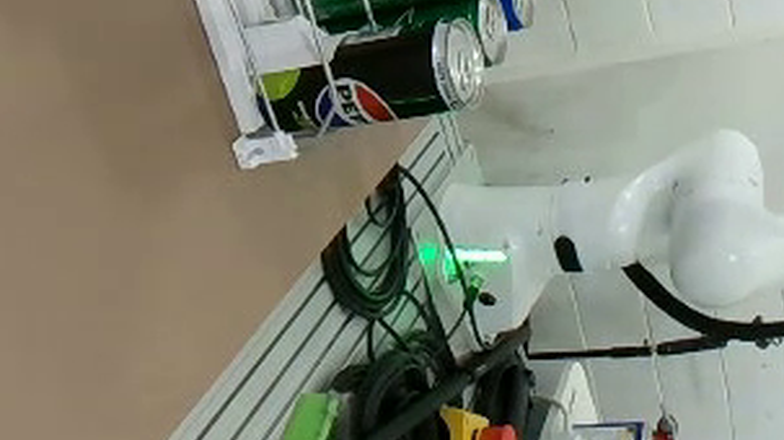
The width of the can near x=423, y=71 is 48 mm.
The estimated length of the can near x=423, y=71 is 134 mm.
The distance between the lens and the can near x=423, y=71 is 526 mm.
